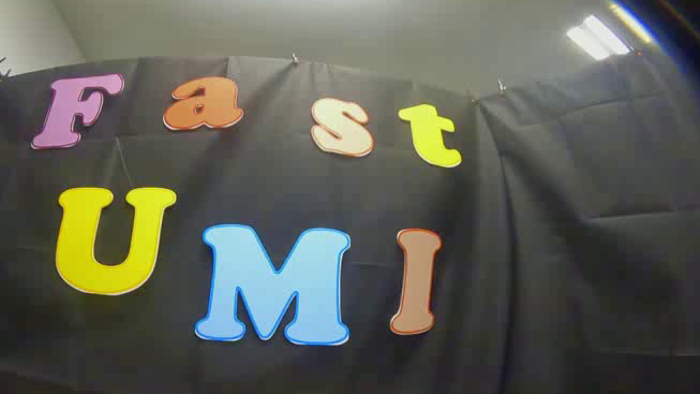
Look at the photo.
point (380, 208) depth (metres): 0.904
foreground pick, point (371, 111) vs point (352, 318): point (352, 318)
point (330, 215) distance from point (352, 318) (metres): 0.281
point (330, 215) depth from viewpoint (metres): 0.848
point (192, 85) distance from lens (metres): 0.907
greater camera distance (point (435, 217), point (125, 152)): point (435, 217)
